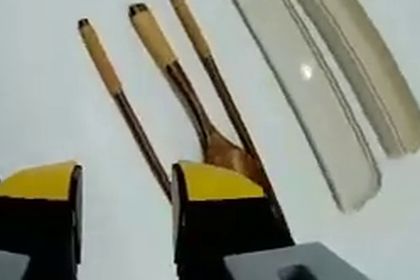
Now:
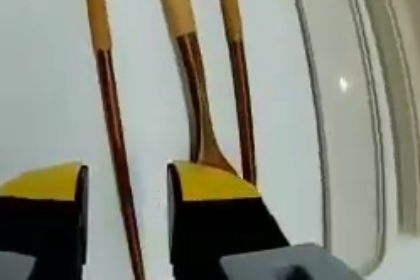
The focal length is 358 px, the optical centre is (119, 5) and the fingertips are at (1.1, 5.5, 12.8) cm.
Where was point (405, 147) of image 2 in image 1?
[364, 93]
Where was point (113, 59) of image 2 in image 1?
[127, 98]
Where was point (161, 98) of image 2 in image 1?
[168, 114]
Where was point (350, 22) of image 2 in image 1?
[287, 16]
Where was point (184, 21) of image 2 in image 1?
[166, 54]
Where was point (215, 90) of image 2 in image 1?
[204, 96]
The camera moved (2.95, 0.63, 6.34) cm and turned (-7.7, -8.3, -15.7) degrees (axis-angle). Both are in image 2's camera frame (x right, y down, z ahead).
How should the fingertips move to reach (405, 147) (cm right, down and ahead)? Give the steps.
Same point in image 1: (364, 93)
Lens distortion: too large to triangulate
Depth by eye ≈ 17.9 cm
Right of the camera ≈ 20.5 cm
Down from the camera ≈ 10.2 cm
From the fingertips = (right, down, depth) − fingertips = (20.5, 10.2, 17.9) − (1.1, 5.5, 12.8) = (19.4, 4.7, 5.1) cm
Would closing now pinch that exact spot? no
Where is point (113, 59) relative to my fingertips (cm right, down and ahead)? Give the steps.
Same point in image 1: (127, 98)
Lens distortion: small
With the camera's turn undone = (127, 98) rotated by (7.7, 8.3, 15.7) degrees = (159, 55)
Disparity in x = 159 − 113 = 46 px
Pixels from centre = 159 − 119 = 40 px
Depth = (focal length × move right − pixels from centre × move ahead) ÷ disparity = (358 × 2.95 − 40 × 6.34) ÷ 46 = (1056.1 − 253.6) ÷ 46 = 802.5 ÷ 46 = 17.4 cm
Right of the camera = (x − centre x) × depth ÷ focal length = (113 − 119) × 17.4 ÷ 358 = -0.3 cm
Down from the camera = (y − centre y) × depth ÷ focal length = (59 − 5) × 17.4 ÷ 358 = 2.6 cm
From the fingertips = (right, down, depth) − fingertips = (-0.3, 2.6, 17.4) − (1.1, 5.5, 12.8) = (-1.4, -2.9, 4.6) cm
Would closing now pinch that exact spot? no
